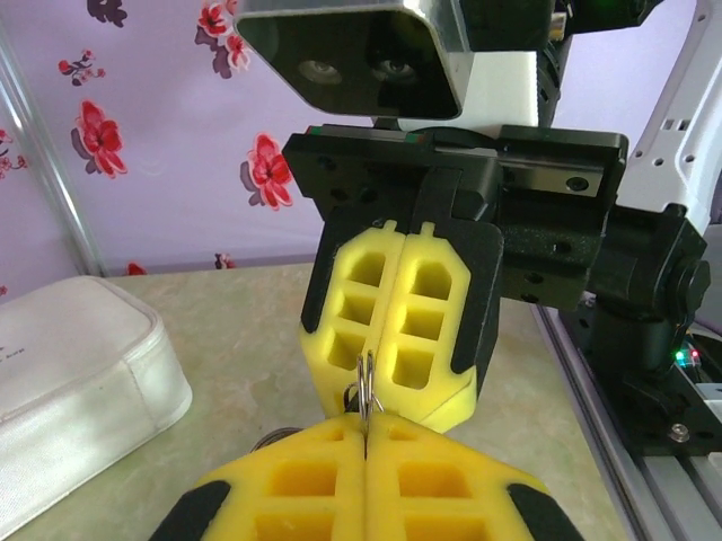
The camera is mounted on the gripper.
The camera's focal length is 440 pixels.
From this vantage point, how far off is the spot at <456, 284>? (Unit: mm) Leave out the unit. 115
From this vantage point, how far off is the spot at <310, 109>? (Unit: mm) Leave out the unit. 649
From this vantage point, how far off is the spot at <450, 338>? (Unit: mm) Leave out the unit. 111
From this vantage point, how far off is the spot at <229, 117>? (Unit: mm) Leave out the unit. 666
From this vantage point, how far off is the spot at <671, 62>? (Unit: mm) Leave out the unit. 578
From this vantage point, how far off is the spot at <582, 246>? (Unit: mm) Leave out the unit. 137
